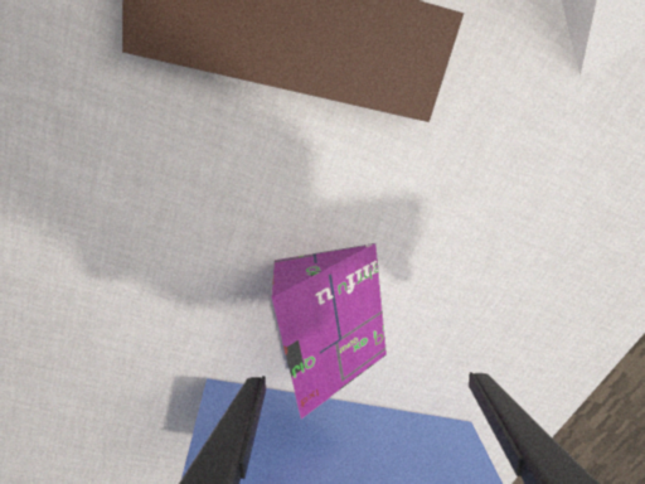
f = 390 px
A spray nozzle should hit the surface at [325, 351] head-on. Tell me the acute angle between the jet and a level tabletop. 56°
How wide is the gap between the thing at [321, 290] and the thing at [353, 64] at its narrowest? 0.052 meters
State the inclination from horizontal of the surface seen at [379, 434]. 90°
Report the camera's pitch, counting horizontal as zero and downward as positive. 65°
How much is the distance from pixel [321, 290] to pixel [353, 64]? 0.082 meters
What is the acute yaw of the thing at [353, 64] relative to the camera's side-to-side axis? 12°
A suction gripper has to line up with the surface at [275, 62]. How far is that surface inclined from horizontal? 0°
